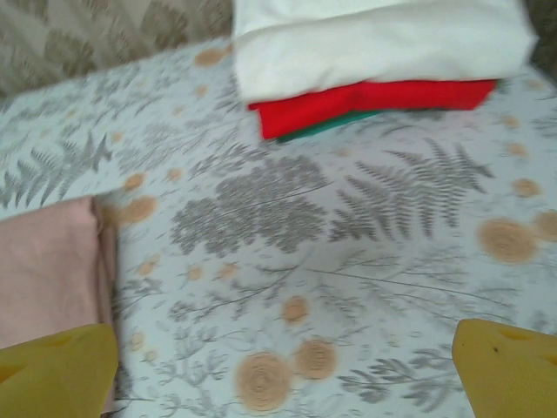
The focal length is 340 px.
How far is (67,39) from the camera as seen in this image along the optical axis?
1.507ft

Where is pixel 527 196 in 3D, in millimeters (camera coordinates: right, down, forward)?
(207, -10, 282)

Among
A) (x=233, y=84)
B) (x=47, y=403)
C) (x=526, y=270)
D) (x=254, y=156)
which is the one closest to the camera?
(x=47, y=403)

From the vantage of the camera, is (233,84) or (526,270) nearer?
(526,270)

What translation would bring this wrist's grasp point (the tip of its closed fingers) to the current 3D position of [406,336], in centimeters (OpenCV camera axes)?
(8.8, 5.6, 14.8)

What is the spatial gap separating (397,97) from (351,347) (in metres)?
0.21

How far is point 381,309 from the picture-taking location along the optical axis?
9.97 inches

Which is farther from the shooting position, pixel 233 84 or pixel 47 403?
pixel 233 84

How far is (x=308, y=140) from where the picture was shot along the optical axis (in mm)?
352

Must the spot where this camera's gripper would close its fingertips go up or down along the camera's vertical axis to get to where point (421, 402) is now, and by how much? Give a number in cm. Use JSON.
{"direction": "down", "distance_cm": 9.0}

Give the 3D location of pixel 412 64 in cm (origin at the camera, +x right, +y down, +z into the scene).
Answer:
(11.0, -12.0, 28.2)

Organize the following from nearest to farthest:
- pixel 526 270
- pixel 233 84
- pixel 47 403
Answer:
pixel 47 403
pixel 526 270
pixel 233 84

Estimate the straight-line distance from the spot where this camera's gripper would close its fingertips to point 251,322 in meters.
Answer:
0.18

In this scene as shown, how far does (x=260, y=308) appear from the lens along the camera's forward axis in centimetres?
26.7

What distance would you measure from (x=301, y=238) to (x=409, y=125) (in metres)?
0.16

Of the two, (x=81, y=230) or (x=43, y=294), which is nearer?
(x=43, y=294)

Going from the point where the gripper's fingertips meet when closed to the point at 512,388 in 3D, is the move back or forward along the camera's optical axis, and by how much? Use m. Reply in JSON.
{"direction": "back", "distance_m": 0.021}

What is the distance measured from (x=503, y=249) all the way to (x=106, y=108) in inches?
18.23

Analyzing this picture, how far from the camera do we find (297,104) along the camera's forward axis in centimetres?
30.8

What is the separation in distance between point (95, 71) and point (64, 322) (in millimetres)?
399

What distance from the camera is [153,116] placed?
41.2cm

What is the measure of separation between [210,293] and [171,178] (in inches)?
5.37

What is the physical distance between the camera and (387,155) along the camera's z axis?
1.074 feet

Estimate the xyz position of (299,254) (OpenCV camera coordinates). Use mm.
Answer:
(16, 39, 287)

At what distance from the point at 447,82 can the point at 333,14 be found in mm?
129

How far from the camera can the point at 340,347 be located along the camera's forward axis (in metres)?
0.24

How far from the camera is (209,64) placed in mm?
452
